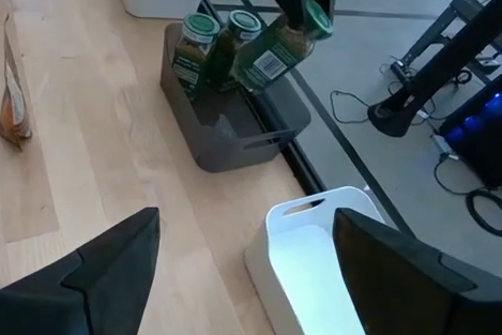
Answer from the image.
Q: Quick check: fingertips to the bin at pixel (209, 140), along the approach axis, how far? [millimetres] Use a full sentence.
A: Ignoring sideways offset, the bin at pixel (209, 140) is ahead of the fingertips along the gripper's pointing direction by 286mm.
Q: What lateral correction lines the TCP up with the bin at pixel (209, 140)? [millimetres] Use a full sentence.
A: The left/right gap between the gripper fingers and the bin at pixel (209, 140) measures 15mm to the left.
